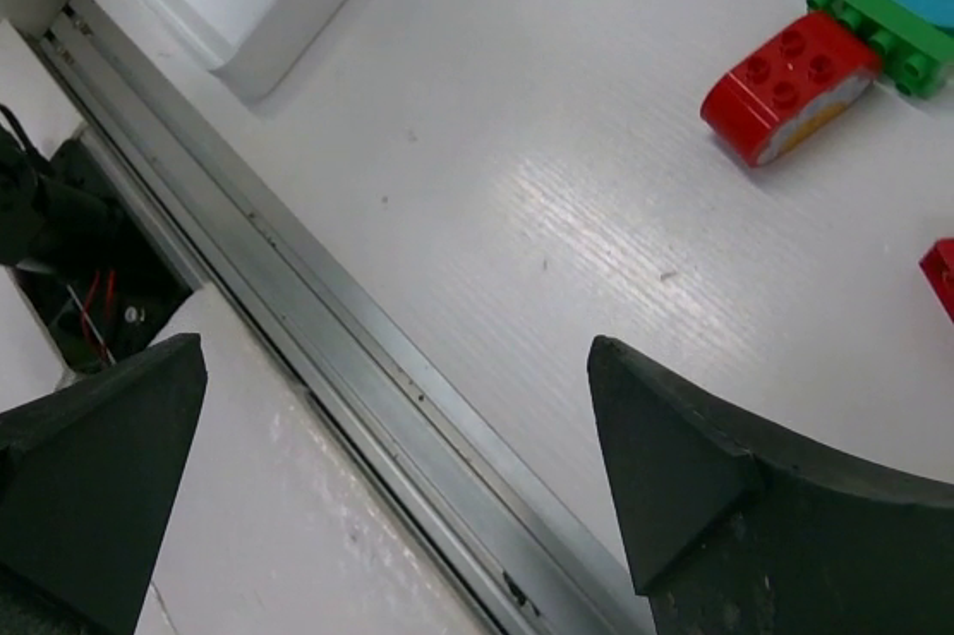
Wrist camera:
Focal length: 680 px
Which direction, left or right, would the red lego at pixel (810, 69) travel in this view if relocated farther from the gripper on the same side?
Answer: right
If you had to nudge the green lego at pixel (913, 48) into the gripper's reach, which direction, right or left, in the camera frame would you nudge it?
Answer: left
